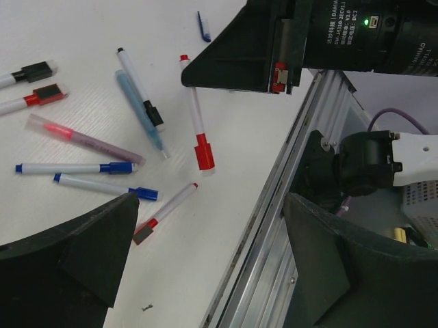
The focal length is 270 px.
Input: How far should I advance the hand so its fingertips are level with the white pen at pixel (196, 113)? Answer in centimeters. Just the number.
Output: 11.7
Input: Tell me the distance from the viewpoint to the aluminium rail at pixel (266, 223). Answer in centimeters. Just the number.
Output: 40.7
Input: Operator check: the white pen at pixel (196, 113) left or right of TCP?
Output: left
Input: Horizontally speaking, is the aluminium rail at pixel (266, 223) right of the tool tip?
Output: yes
